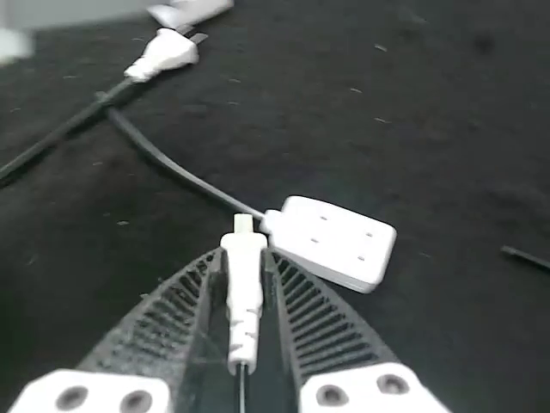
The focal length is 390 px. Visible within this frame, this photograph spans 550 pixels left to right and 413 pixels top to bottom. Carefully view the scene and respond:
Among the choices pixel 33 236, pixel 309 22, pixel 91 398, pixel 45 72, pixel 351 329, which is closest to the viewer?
pixel 91 398

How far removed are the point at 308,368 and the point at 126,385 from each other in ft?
0.117

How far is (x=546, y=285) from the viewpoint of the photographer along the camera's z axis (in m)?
0.181

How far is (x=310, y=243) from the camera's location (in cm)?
17.1

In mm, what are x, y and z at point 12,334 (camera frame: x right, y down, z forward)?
(-110, 57, 166)

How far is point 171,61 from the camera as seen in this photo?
23.2 centimetres

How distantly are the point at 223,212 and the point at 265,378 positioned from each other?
0.256 ft

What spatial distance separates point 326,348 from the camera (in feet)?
0.282

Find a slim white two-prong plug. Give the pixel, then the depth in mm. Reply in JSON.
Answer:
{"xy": [165, 53], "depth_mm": 230}

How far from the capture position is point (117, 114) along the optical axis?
21.7cm

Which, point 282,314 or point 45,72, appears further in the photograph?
point 45,72

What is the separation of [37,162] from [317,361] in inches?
7.29

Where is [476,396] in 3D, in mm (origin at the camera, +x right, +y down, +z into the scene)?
(84, 80, 160)

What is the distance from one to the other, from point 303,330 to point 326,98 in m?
0.164

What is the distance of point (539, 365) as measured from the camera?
0.165 meters

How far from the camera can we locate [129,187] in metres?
0.198

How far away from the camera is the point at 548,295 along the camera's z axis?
17.9 centimetres

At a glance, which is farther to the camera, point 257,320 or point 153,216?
point 153,216
